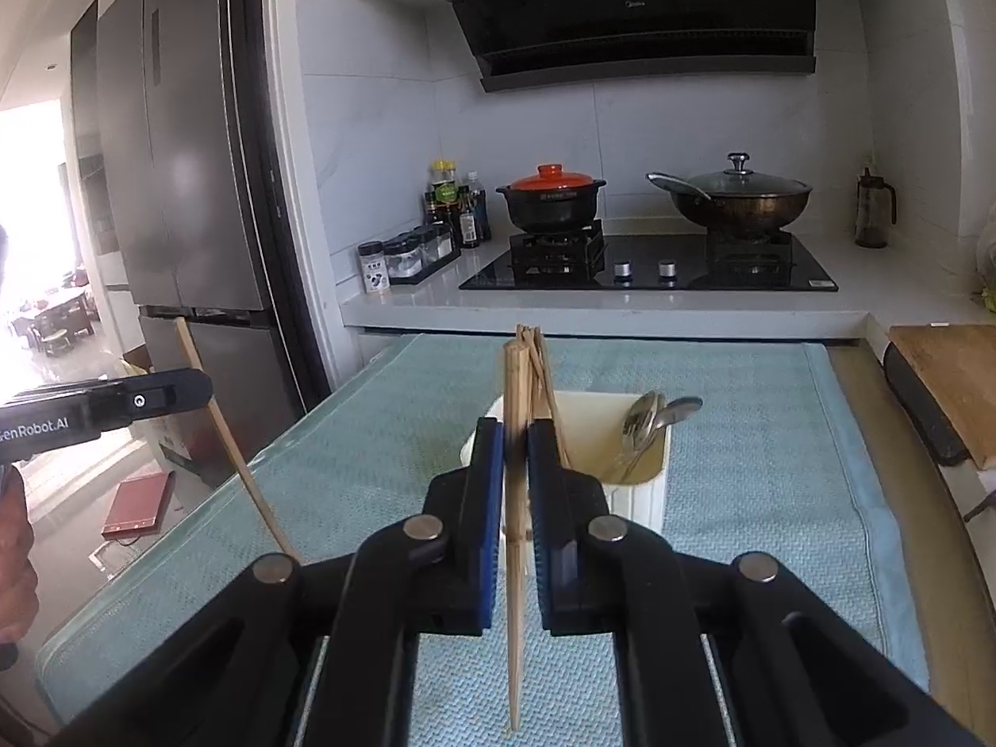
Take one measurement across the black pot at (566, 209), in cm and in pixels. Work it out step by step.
True size: about 19.8 cm
Edge pixels: (508, 211), (596, 204)
Apparent size = sqrt((596 - 508)^2 + (211 - 204)^2) = 88 px
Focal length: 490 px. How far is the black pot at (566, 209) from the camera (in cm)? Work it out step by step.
Depth = focal length * true size / apparent size = 490 * 19.8 / 88 = 110.2 cm
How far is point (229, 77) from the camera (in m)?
0.842
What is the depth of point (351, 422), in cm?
66.5
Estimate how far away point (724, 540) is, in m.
0.382
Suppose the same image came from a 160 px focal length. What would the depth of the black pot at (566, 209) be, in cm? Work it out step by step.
Depth = focal length * true size / apparent size = 160 * 19.8 / 88 = 36.0 cm
